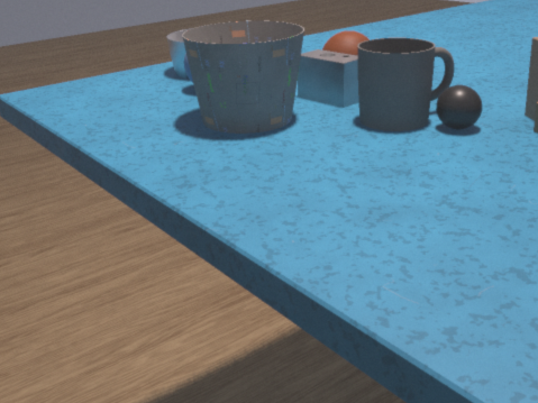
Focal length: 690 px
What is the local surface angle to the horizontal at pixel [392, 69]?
Roughly 89°.
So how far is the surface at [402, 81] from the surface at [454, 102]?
Roughly 5cm.
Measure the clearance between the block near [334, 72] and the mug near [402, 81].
Roughly 3cm.
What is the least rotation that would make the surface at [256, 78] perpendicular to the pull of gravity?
Roughly 81°.
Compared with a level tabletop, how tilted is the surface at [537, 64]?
Roughly 90°.
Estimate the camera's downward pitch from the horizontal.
Roughly 25°.
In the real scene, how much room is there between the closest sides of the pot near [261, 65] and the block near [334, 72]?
Roughly 4cm.
